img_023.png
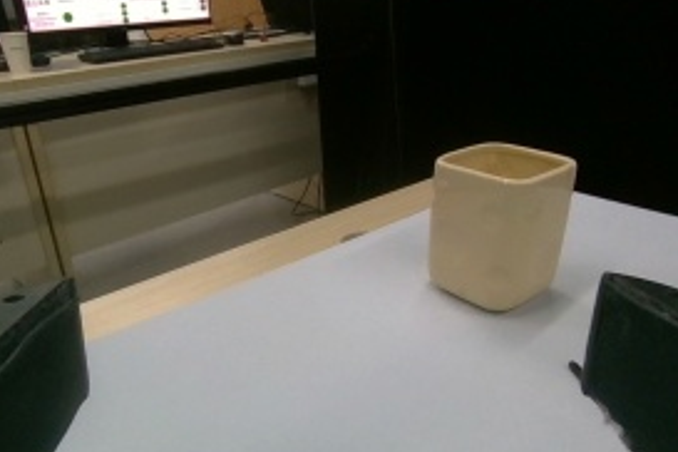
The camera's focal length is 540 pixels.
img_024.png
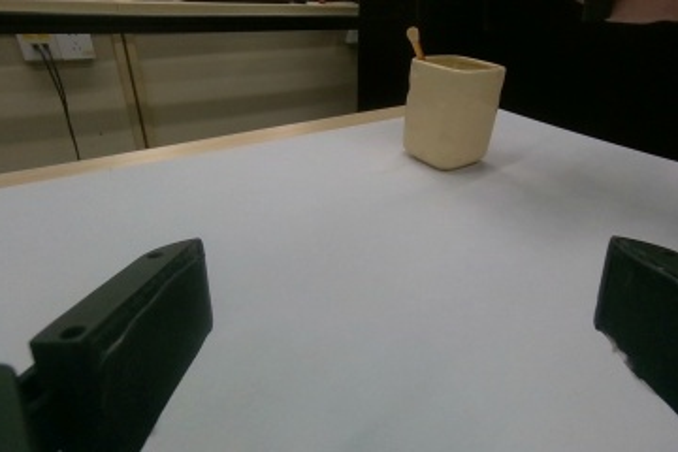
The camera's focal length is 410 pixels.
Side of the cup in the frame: right.
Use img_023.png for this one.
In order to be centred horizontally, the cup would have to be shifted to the left.
